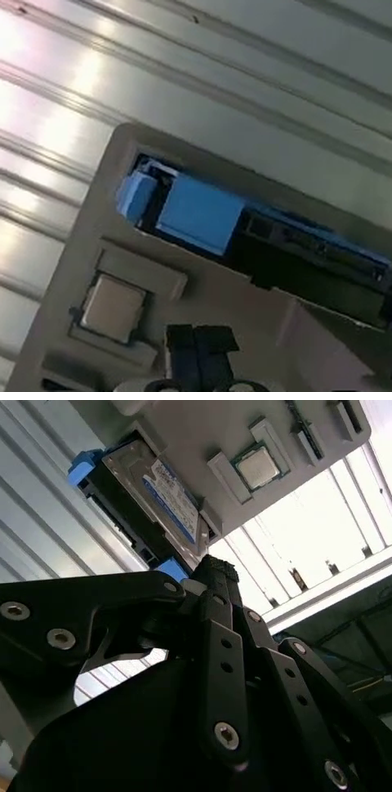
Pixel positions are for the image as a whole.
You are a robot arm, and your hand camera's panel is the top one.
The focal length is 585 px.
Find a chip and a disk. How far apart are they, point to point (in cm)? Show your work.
Chip: at (113, 307), depth ≈ 34.6 cm
Disk: at (279, 241), depth ≈ 21.1 cm
Gap across the image ≈ 9.6 cm
Depth gap = 34.6 - 21.1 = 13.5 cm
Total distance = √(gap across the image² + depth gap²) = √(9.6² + 13.5²) = 16.6 cm
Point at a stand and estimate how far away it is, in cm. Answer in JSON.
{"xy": [59, 347], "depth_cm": 35.0}
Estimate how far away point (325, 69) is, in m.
0.373
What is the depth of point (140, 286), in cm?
34.9
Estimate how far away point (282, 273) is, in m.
0.211
